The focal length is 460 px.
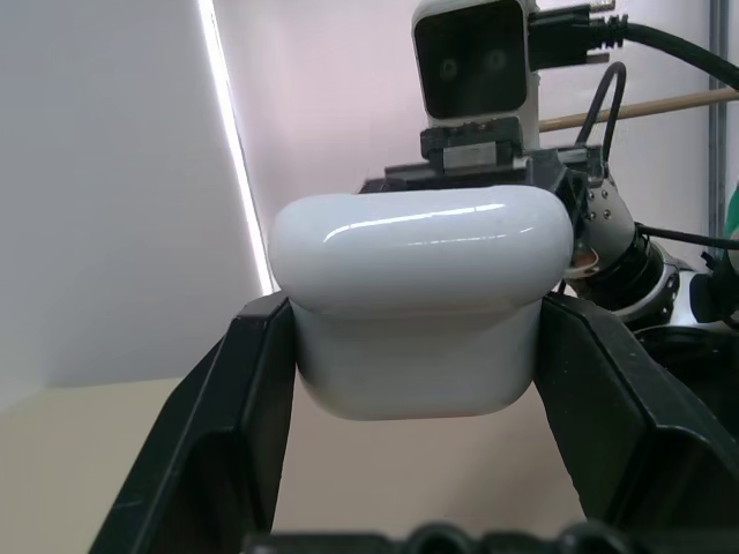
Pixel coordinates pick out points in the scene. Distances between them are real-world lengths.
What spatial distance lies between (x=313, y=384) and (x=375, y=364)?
0.015m

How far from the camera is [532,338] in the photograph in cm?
8.9

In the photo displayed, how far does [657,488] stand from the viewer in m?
0.062

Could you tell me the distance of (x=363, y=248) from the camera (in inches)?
3.00

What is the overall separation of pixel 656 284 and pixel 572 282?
5.0cm

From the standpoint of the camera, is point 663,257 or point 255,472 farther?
point 663,257

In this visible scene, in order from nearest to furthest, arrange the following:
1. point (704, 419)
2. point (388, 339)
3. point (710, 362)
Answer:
point (704, 419) → point (388, 339) → point (710, 362)

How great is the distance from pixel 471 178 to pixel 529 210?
82 mm

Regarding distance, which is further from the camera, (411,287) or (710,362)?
(710,362)

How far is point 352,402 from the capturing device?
0.310 ft

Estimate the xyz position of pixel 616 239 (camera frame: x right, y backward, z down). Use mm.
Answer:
(149, -273, -24)

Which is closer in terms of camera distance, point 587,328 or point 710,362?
point 587,328

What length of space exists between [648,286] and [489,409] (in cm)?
24.4

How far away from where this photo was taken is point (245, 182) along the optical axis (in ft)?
3.655

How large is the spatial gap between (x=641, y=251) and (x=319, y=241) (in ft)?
0.888

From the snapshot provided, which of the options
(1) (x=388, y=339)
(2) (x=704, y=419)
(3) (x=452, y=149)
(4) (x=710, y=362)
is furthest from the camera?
(4) (x=710, y=362)

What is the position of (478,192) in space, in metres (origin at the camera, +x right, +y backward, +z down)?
(0.019, -0.080, -0.015)

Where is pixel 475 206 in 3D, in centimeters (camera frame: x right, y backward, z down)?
(1.8, -7.7, -1.3)

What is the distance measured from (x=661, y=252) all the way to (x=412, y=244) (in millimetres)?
287

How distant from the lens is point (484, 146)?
0.159 metres

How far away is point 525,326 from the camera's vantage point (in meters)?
0.087

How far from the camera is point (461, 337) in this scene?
0.087 m

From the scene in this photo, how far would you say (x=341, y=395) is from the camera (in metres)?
0.094
